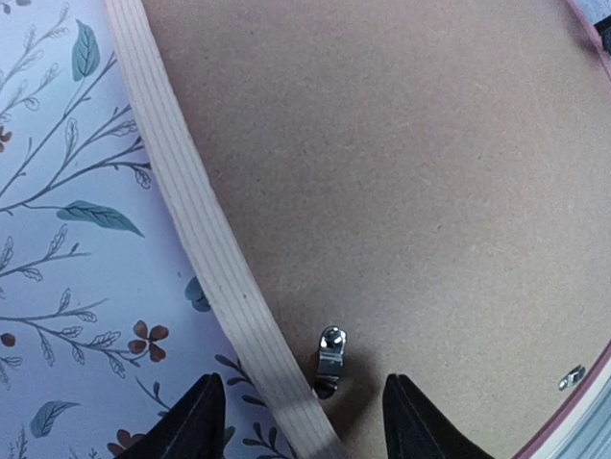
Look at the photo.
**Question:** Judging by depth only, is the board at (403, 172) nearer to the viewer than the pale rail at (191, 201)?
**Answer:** no

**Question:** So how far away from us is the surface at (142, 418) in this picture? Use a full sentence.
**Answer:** From the lens, the surface at (142, 418) is about 9.4 cm away.

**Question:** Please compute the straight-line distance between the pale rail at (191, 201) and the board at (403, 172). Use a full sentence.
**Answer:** The straight-line distance between the pale rail at (191, 201) and the board at (403, 172) is 7.6 cm.

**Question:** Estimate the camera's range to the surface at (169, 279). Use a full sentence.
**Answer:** The depth of the surface at (169, 279) is 10.2 cm.

